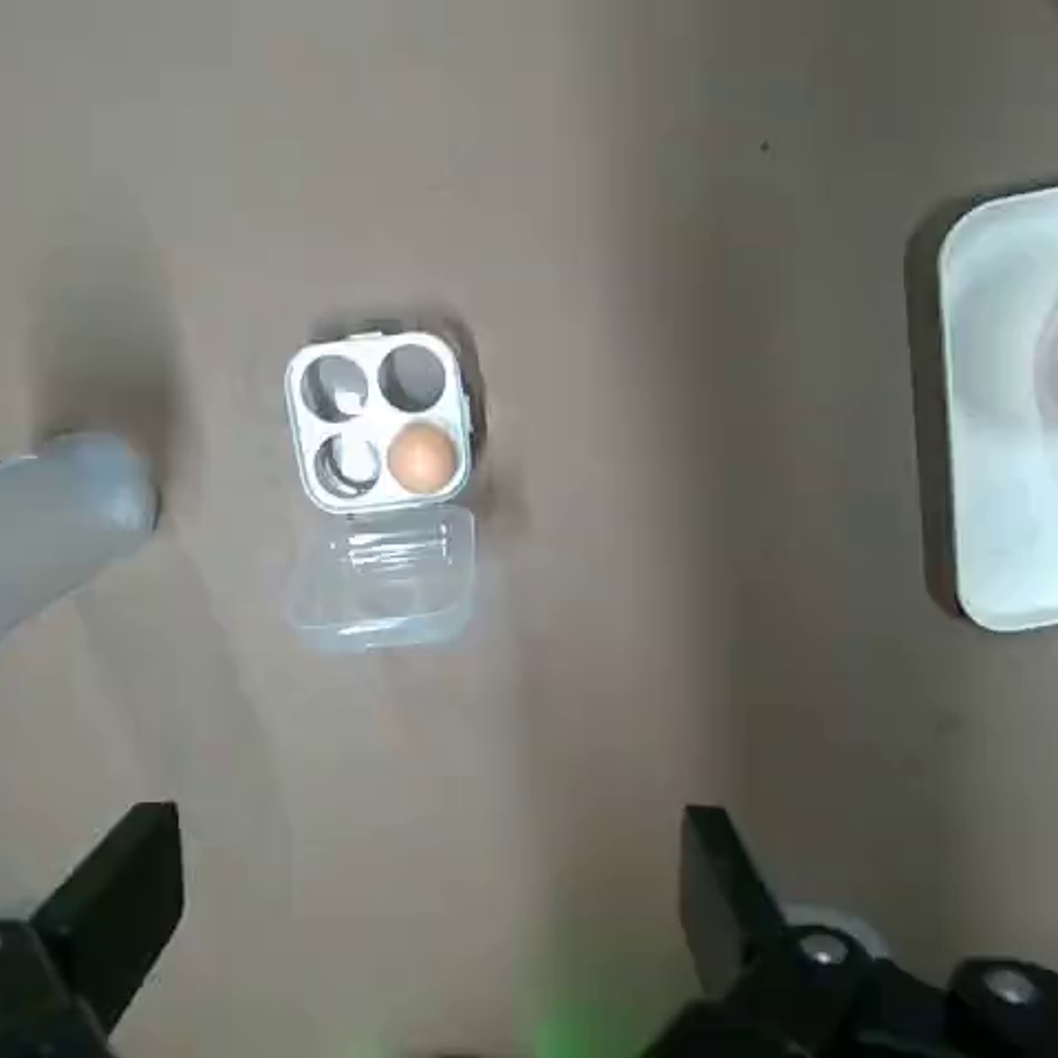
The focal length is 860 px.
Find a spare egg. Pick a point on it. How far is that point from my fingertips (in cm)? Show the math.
Where the fingertips would meet: at (436, 818), depth: about 15.6 cm
Spare egg: at (419, 457), depth: about 48.9 cm
Ahead = object depth - fingertip depth = 48.9 - 15.6 = 33.3 cm
Right of the fingertips: about -2.7 cm
Down from the fingertips: about -9.9 cm
Total distance = sqrt(ahead^2 + right^2 + down^2) = sqrt(33.3^2 + (-2.7)^2 + (-9.9)^2) = 34.8 cm
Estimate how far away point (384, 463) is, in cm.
51.7
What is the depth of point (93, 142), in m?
0.502
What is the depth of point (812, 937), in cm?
9.6
